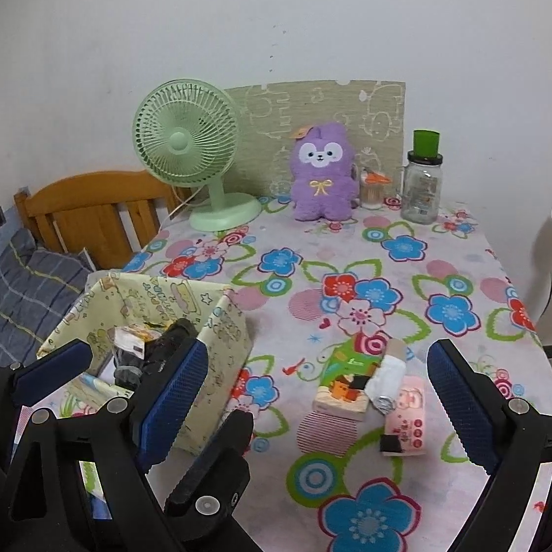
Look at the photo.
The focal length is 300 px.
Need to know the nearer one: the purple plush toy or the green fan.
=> green fan
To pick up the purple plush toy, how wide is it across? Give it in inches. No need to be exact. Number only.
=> 5
